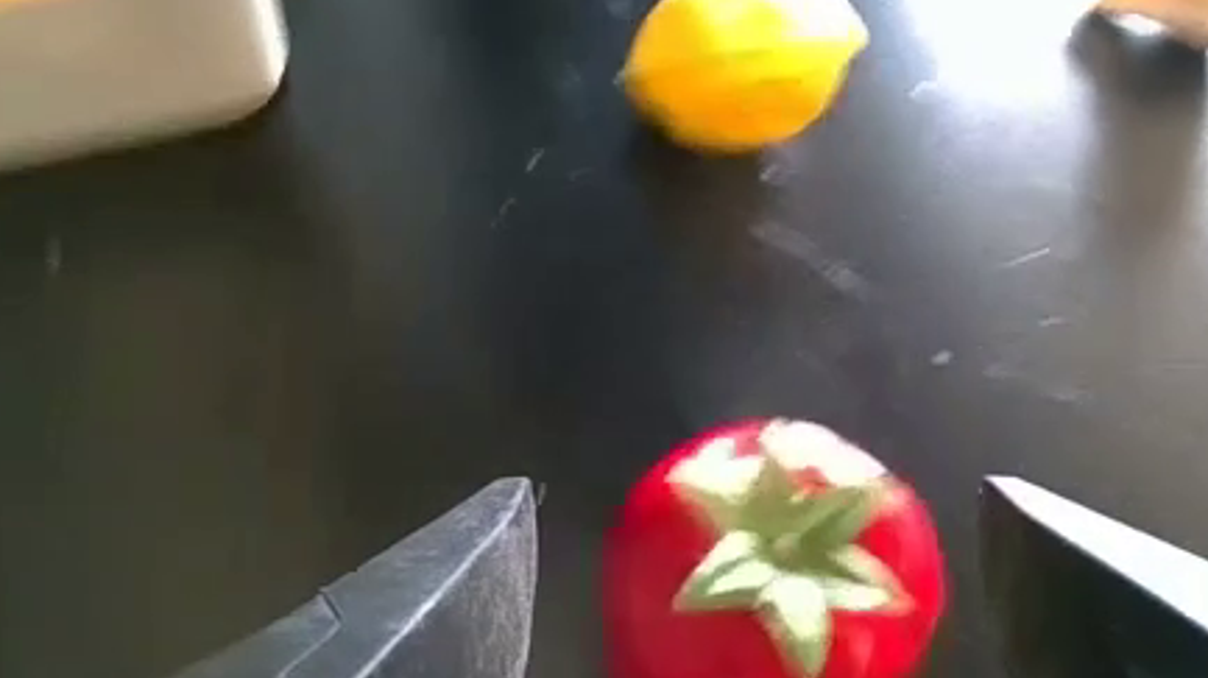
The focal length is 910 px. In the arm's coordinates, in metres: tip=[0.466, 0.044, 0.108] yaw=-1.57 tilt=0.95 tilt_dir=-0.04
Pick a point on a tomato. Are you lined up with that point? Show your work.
Tomato: at (774, 590)
Spot straight below the gripper: (728, 644)
Offset right in the image ≈ 0.007 m
Offset up in the image ≈ 0.008 m
Image right, in the arm's axes = (cos(yaw), sin(yaw)) = (cos(-1.57), sin(-1.57)) = (0.001, -1.000)
Image up, in the arm's axes = (-sin(yaw), cos(yaw)) = (1.000, 0.001)
Move = offset right × image right + offset up × image up = 0.007 × (0.001, -1.000) + 0.008 × (1.000, 0.001) = (0.008, -0.007) m
New position = tip + move = (0.466, 0.044) + (0.008, -0.007) = (0.474, 0.037) m
Length of the move = √(0.008² + (-0.007)²) = 0.011 m
Lined up (within 0.02 m)? 0.011 < 0.02, so yes
